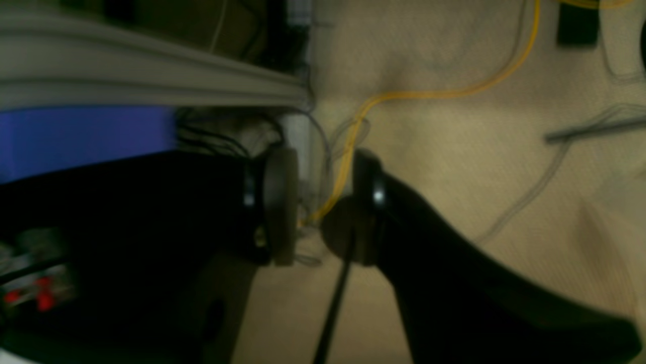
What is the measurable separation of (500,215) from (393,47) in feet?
1.691

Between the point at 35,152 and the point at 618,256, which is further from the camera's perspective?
the point at 618,256

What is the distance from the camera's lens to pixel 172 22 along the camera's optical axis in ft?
2.715

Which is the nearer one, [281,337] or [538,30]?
[538,30]

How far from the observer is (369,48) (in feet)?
2.311

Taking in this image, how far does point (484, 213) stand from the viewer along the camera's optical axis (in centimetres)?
73.4

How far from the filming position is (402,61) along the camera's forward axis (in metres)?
0.693

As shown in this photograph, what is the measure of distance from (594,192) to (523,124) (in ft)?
0.783

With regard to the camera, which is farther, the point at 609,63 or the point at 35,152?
the point at 609,63

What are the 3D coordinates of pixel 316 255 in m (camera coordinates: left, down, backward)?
(0.024, 0.230, -0.871)

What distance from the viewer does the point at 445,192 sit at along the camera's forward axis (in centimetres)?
74.7

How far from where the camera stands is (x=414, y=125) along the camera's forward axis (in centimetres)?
72.4

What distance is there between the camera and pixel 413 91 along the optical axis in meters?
0.705

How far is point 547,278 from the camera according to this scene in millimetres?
732

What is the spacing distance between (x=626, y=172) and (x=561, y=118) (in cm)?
19.8

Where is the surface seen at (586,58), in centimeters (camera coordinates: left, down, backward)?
(-58.0, -27.3, -60.1)

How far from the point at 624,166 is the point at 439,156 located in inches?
15.98
